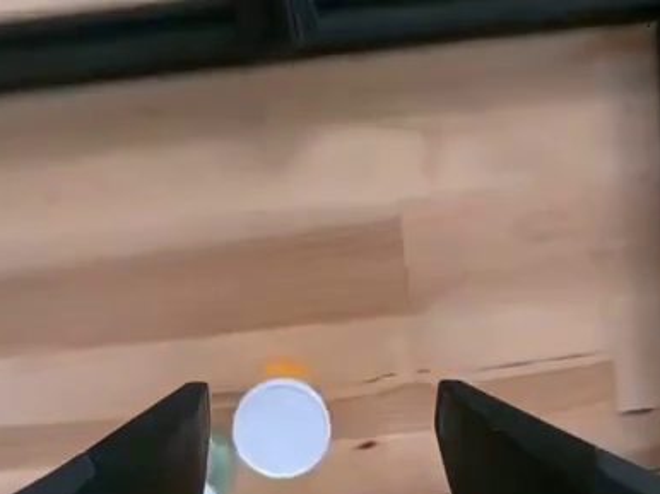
**how much do we shift the wrist sideways to center the fingers on the white cap near <279, 421>
(Unit: centimetres) A rough figure will do.**
1 cm left

